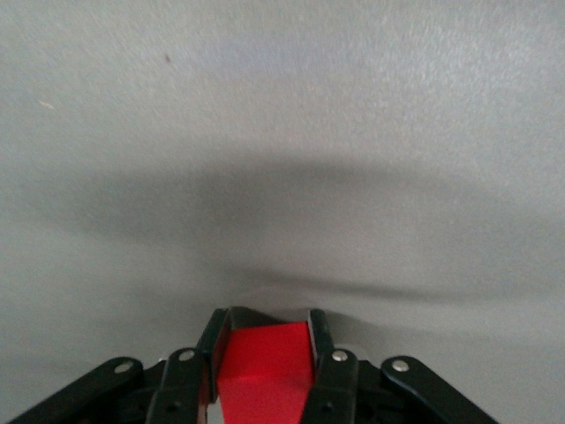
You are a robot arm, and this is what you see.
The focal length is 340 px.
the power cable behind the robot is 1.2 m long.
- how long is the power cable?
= the power cable is 1.2 m long.
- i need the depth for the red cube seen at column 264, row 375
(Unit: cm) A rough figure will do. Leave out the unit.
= 12
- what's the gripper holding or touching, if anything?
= it's holding a red block between its black fingers.
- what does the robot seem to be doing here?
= picking up or placing an object
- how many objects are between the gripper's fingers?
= just one
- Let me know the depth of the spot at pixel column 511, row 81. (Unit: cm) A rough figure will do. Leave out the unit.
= 13
